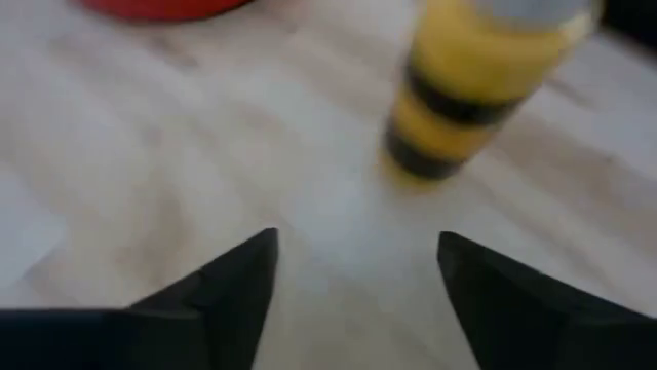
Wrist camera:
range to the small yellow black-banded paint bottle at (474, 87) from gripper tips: 2.2 inches
